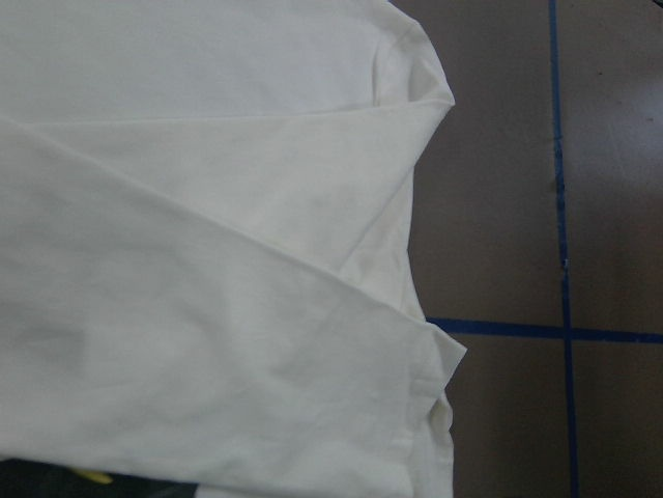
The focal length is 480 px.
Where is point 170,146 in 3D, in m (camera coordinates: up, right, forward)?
(0.054, -0.083, 0.247)

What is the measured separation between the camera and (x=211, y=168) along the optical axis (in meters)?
0.256

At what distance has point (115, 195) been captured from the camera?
229mm

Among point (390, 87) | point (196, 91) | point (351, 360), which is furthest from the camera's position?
point (390, 87)

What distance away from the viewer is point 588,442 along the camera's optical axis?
0.399m

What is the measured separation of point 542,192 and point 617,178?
12.8cm

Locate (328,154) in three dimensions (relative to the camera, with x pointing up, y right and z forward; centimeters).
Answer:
(5.9, -0.2, 29.1)

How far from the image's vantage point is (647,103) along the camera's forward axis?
53.5 centimetres

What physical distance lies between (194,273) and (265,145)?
8.4cm

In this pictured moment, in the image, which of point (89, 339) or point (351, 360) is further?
point (351, 360)

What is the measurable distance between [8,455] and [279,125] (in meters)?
0.205

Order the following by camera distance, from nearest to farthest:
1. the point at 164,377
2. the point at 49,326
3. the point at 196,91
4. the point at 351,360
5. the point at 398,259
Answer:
the point at 49,326
the point at 164,377
the point at 196,91
the point at 351,360
the point at 398,259

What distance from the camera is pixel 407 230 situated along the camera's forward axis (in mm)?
312

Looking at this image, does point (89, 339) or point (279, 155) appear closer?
point (89, 339)

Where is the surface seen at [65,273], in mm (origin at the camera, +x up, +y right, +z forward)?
(-10, -118, 214)

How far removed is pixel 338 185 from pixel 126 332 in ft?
0.461

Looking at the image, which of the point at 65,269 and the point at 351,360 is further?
the point at 351,360

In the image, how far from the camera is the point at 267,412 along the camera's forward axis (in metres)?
0.251

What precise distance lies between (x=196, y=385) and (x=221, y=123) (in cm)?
13.8

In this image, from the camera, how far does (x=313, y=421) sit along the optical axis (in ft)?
0.871

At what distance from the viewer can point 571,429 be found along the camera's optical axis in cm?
38.9

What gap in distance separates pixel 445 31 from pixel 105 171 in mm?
277

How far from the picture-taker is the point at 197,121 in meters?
0.256
